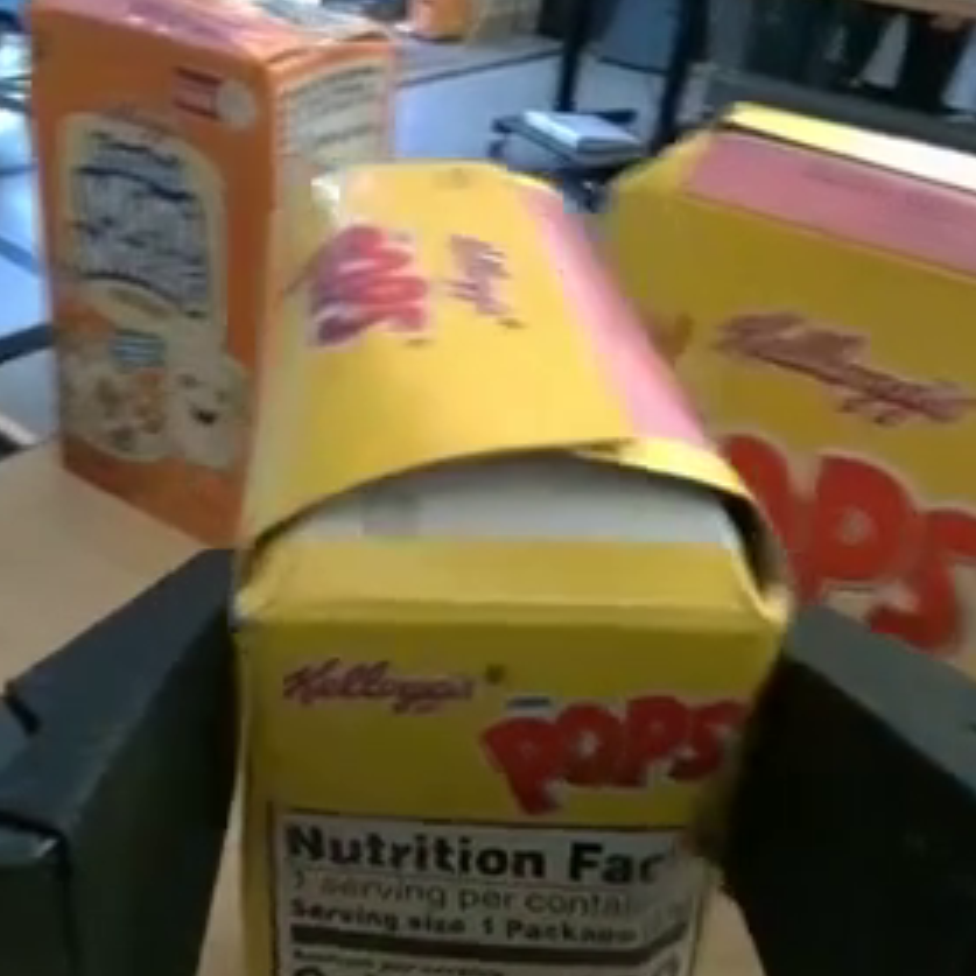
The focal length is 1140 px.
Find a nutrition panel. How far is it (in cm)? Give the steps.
Pixel: (481, 918)
Edges: (271, 918), (697, 918)
Span in the image = 697 - 271 = 426 px
Physical span: about 3.4 cm
Distance = focal length * physical span / span in the image = 1140 * 3.4 / 426 = 9.1 cm
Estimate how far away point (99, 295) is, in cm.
26.5
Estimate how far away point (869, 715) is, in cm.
7.0
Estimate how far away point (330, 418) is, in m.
0.089
